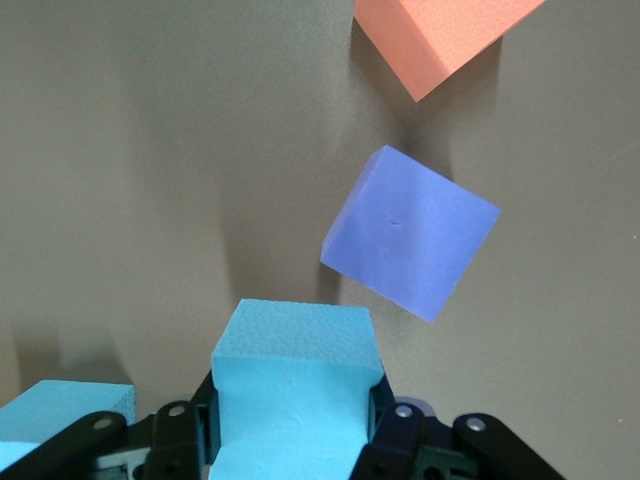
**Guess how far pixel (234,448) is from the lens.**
13 centimeters

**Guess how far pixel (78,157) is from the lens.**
23 centimeters

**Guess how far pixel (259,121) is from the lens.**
22 centimeters

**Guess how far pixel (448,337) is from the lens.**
24 centimeters

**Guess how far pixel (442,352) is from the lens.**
25 centimeters

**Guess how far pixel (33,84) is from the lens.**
22 centimeters

